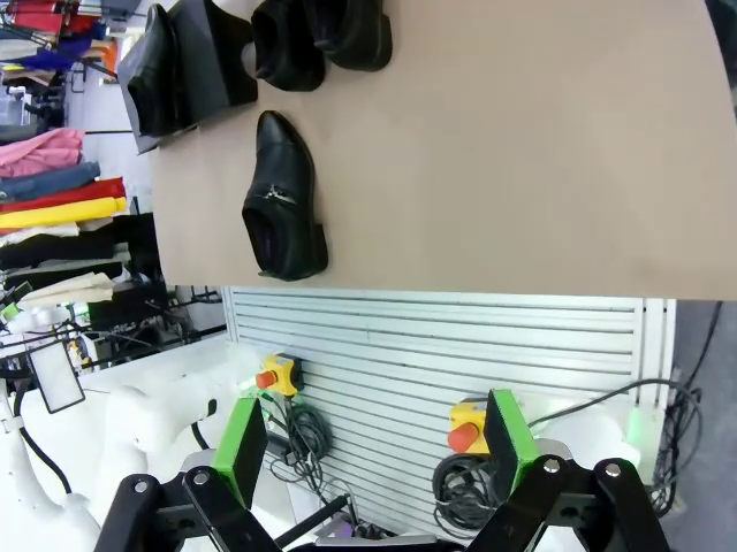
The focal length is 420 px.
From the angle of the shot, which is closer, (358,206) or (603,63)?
(603,63)

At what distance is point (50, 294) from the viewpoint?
1540 mm

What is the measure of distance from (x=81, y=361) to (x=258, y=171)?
302.8 cm

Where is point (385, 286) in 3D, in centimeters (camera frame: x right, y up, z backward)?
(2.2, -0.3, -57.1)

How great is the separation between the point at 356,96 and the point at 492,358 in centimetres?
44.2

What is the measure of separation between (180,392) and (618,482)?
0.96m

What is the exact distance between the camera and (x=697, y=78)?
274mm

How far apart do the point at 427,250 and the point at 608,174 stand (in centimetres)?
23.7

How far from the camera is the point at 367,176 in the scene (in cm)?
55.2

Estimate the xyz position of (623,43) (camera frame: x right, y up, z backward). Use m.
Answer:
(0.254, 0.241, -0.312)

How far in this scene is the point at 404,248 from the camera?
0.54 metres

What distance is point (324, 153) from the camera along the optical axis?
1.948 feet

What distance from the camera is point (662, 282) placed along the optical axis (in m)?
0.34

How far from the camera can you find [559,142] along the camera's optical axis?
1.266 ft

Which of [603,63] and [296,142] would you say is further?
[296,142]

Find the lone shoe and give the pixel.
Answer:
[282,196]

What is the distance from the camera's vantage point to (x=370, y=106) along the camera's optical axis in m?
0.53

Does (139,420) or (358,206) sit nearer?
(358,206)
